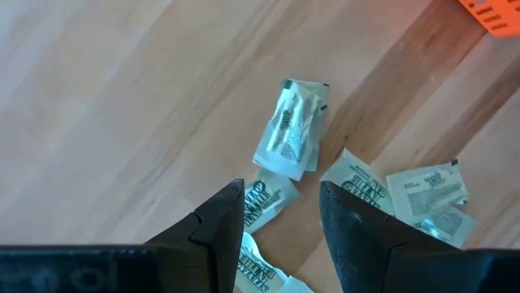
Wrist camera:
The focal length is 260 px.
1. Toward the orange bin at pixel (493, 20): must the sweetener packet at pixel (261, 277) shift left or right in the frame?
1. left
2. right
2
2. Which vertical direction in the frame gets the small packet at pixel (271, 192) over to the sweetener packet at pixel (261, 277)?
1. down
2. up
1
3. The small packet at pixel (271, 192) stays where it is. Does the orange bin at pixel (493, 20) need to be moved left or right to reach it?
1. right
2. left
2
4. To reach the orange bin at pixel (493, 20) in this image, which way should the small packet at pixel (271, 192) go vertically?
1. down
2. up
2
